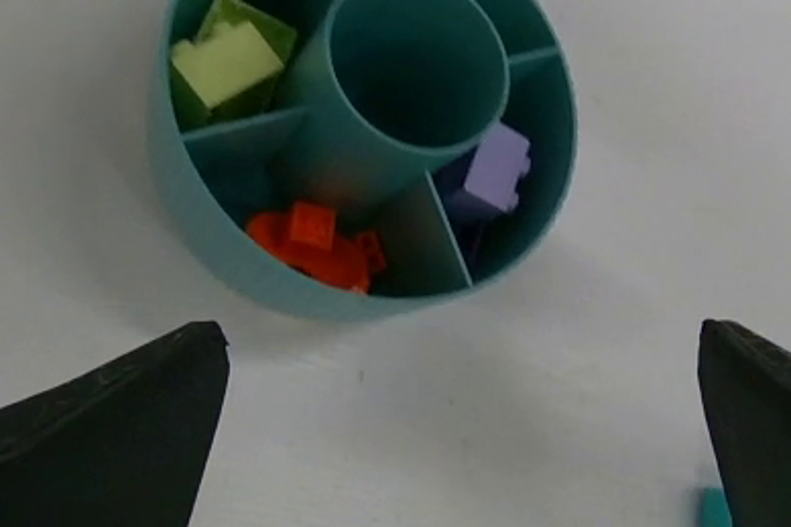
1. Which way to the round teal dish at [426, 45] from the tool tip, left or right?
left
2. Is the lilac lego at [478, 184] less than 8 centimeters away from the gripper tips or not? Reply YES or NO.
NO
3. How far is the round teal dish at [426, 45] beyond where the jaws currently end, along the gripper axis? No need to be exact.
~16 centimeters
